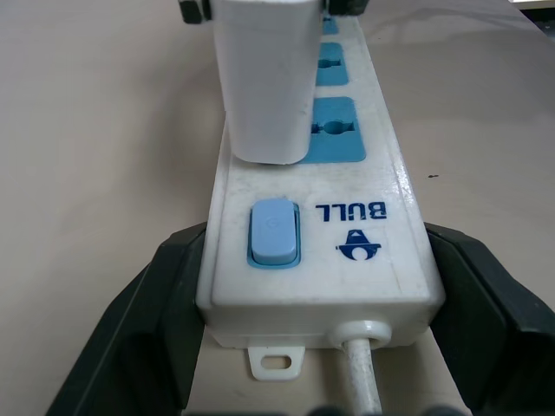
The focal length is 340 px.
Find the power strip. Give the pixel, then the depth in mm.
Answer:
(334, 217), 89 mm

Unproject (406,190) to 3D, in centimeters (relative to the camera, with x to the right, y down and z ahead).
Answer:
(3.5, -0.5, 9.4)

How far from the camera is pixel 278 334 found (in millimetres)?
87

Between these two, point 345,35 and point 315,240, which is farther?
point 345,35

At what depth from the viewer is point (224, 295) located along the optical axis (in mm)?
75

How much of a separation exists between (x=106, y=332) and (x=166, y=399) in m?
0.02

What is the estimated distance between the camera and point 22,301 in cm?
11.1

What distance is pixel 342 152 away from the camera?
103 millimetres

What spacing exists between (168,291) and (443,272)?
61 millimetres

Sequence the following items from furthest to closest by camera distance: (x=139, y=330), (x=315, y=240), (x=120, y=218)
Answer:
(x=120, y=218)
(x=315, y=240)
(x=139, y=330)

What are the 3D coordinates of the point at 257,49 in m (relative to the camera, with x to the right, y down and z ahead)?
(-0.004, -0.033, 0.070)

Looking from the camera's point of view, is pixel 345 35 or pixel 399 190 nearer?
pixel 399 190

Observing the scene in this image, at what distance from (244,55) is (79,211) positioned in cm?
10.1

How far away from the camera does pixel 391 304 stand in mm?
75

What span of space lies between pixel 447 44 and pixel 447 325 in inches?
7.32

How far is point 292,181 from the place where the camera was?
9.6 centimetres

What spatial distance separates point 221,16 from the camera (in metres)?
0.07

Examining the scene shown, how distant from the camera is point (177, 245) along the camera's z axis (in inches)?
3.16
